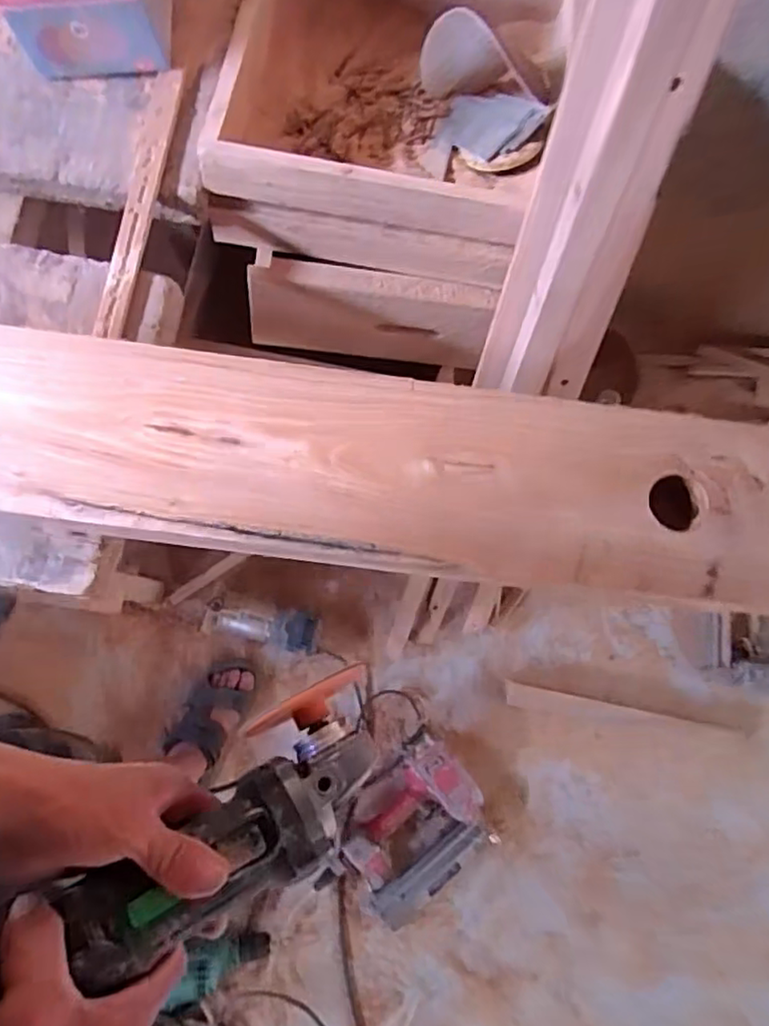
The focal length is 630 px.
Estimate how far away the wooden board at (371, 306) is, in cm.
72.8
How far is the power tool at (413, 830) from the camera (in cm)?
108.9
